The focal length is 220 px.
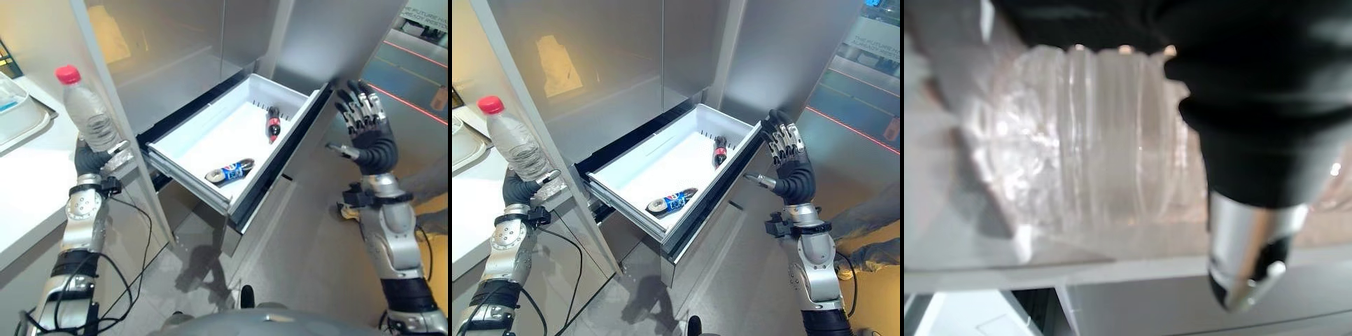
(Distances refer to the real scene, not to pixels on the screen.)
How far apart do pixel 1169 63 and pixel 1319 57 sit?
0.116 ft

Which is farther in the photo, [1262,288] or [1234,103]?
[1262,288]

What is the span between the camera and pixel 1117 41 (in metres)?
0.088

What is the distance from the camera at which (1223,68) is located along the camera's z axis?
5.1cm

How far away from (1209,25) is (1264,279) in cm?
8.6

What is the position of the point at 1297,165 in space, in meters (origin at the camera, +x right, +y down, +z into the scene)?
(0.041, -0.004, 0.055)

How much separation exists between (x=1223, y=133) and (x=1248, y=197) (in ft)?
0.071

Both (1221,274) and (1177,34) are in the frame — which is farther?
(1221,274)

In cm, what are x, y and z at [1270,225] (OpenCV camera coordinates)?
(4.3, 1.4, 6.9)

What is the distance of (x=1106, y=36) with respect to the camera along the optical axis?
8.7 cm

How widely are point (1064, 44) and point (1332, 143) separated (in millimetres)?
103

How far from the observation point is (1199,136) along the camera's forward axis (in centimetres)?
6.5

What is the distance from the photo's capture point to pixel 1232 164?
0.199 feet

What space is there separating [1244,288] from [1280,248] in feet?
0.074

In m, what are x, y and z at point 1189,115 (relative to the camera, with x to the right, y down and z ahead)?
(0.017, -0.019, 0.065)

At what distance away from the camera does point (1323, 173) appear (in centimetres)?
5.8

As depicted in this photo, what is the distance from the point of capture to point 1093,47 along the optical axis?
96mm

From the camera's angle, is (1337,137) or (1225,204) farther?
(1225,204)

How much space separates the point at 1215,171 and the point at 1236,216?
0.055ft

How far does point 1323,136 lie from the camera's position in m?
0.048

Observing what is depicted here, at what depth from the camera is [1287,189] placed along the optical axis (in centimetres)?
6.1
